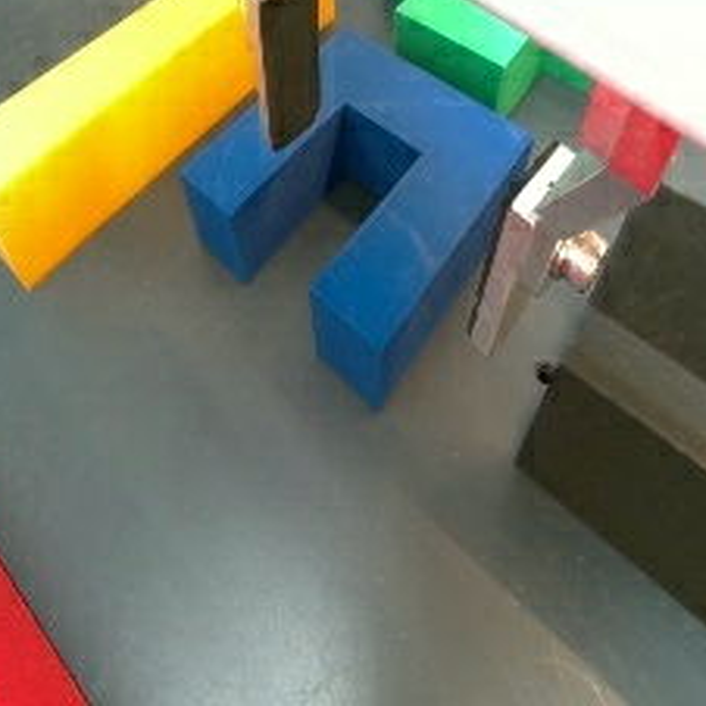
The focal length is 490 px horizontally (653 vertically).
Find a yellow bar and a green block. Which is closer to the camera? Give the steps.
Yellow bar: at (51, 164), depth ≈ 19.1 cm
Green block: at (438, 29), depth ≈ 23.1 cm
Depths: 19.1 < 23.1
Closer to the camera: yellow bar
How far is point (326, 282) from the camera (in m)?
0.162
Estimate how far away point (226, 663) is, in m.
0.139
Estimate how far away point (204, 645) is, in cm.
14.1
